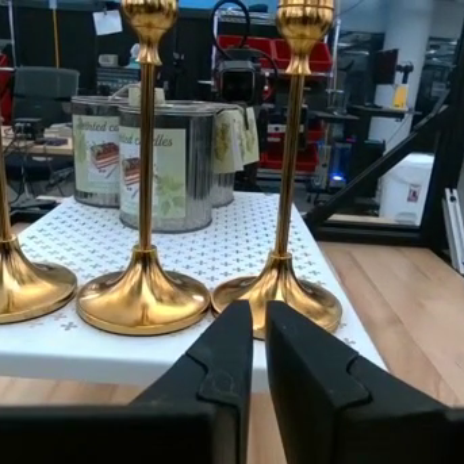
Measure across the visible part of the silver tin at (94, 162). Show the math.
Actual size ≈ 9.3 cm
Edge pixels: (91, 204), (99, 96)
Size in pixels = √((99 − 91)² + (204 − 96)²) = 108 px
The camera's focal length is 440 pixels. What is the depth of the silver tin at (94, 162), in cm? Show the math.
Distance = focal length × actual size ÷ size in pixels = 440 × 9.3 ÷ 108 = 37.9 cm
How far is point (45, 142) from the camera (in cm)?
207.8
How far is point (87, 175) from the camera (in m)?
0.39
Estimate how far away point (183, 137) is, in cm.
31.4
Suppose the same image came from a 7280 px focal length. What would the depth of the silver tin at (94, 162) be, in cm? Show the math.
Distance = focal length × actual size ÷ size in pixels = 7280 × 9.3 ÷ 108 = 626.9 cm
